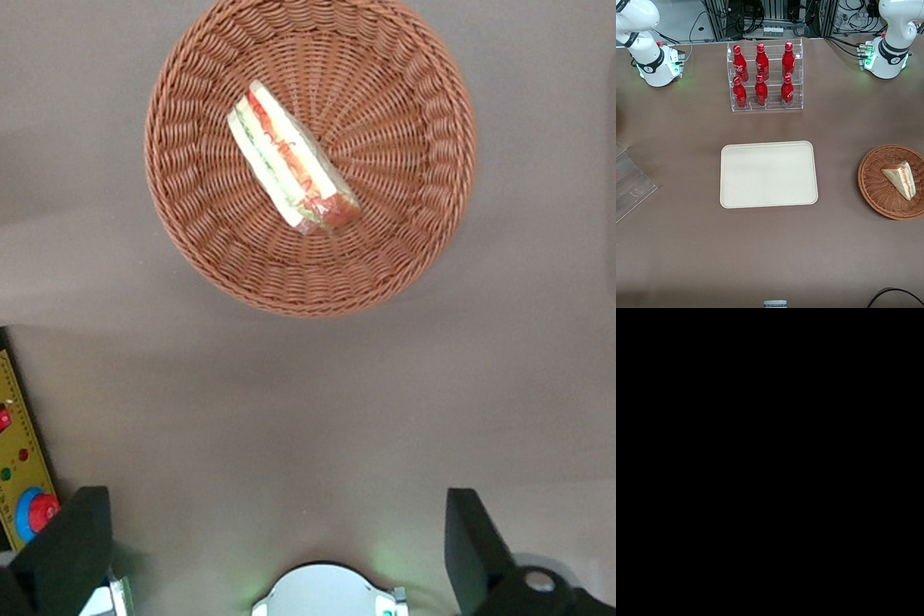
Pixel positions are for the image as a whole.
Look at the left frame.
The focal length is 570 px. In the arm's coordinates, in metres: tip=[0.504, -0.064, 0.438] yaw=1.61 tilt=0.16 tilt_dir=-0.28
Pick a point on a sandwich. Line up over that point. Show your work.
Sandwich: pixel (292, 160)
Spot straight below the gripper: (330, 234)
Gap right in the image ≈ -0.027 m
Gap up in the image ≈ 0.076 m
Image right, in the arm's axes = (cos(yaw), sin(yaw)) = (cos(1.61), sin(1.61)) = (-0.039, 0.999)
Image up, in the arm's axes = (-sin(yaw), cos(yaw)) = (-0.999, -0.039)
Move = gap right · image right + gap up · image up = -0.027 · (-0.039, 0.999) + 0.076 · (-0.999, -0.039) = (-0.075, -0.030) m
Goal = tip + move = (0.504, -0.064) + (-0.075, -0.030) = (0.429, -0.094) m
Length of the move = √((-0.075)² + (-0.030)²) = 0.081 m
Lined up already (within 0.02 m)? 0.081 ≥ 0.02, so no
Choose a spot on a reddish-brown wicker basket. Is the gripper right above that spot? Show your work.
Reddish-brown wicker basket: pixel (408, 87)
Spot straight below the gripper: (330, 234)
Gap right in the image ≈ 0.072 m
Gap up in the image ≈ 0.135 m
Image right, in the arm's axes = (cos(yaw), sin(yaw)) = (cos(1.61), sin(1.61)) = (-0.039, 0.999)
Image up, in the arm's axes = (-sin(yaw), cos(yaw)) = (-0.999, -0.039)
Move = gap right · image right + gap up · image up = 0.072 · (-0.039, 0.999) + 0.135 · (-0.999, -0.039) = (-0.138, 0.067) m
Goal = tip + move = (0.504, -0.064) + (-0.138, 0.067) = (0.366, 0.003) m
Length of the move = √((-0.138)² + 0.067²) = 0.153 m
Lined up (within 0.02 m)? 0.153 ≥ 0.02, so no
